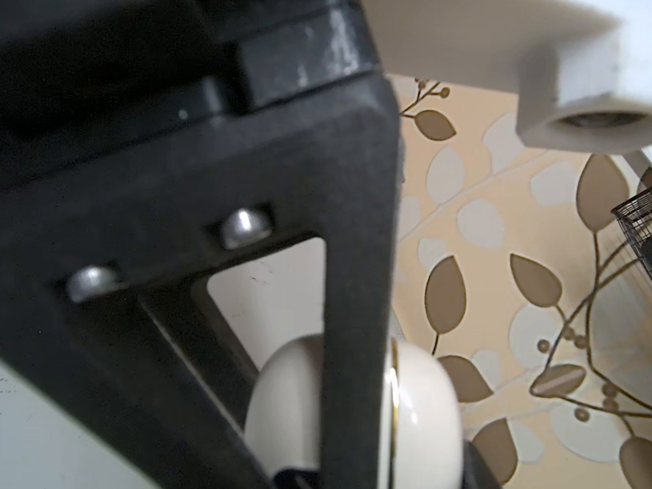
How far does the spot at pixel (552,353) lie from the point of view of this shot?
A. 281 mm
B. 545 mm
B.
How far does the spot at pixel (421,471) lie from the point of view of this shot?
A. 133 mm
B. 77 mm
B.
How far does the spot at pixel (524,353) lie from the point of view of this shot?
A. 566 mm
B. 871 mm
A.
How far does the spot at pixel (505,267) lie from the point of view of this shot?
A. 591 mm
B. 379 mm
A.
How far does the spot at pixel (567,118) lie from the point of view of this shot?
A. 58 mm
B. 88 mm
B.
